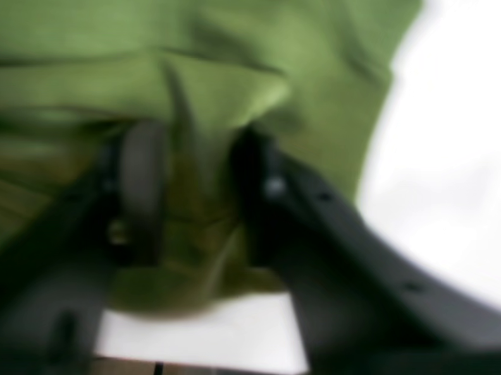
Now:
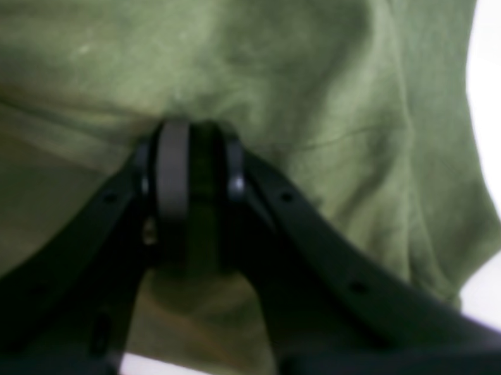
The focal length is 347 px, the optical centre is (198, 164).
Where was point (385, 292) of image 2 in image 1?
on the gripper
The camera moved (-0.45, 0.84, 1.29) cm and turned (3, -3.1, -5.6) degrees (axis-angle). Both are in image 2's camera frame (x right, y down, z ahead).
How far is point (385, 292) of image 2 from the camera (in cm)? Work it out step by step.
In image 1: it moves with the camera, so can't triangulate
Estimated depth: about 5.7 cm
